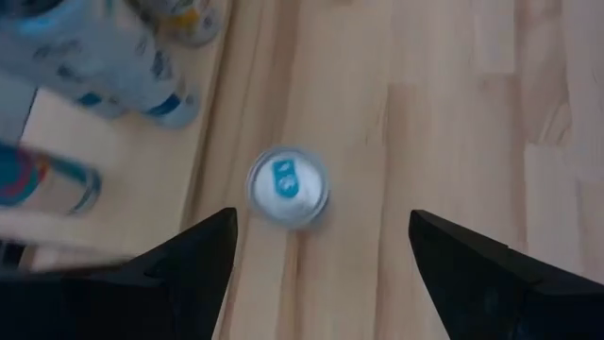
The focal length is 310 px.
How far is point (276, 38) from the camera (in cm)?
36.8
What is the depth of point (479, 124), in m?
0.320
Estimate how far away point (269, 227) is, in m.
0.316
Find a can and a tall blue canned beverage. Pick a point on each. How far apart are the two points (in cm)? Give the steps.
Can: pixel (288, 184), depth ≈ 18.8 cm
Tall blue canned beverage: pixel (49, 184), depth ≈ 23.9 cm
Offset across the image ≈ 19.1 cm
Depth offset = 23.9 - 18.8 = 5.1 cm
Total distance = sqrt(offset across the image^2 + depth offset^2) = sqrt(19.1^2 + 5.1^2) = 19.8 cm
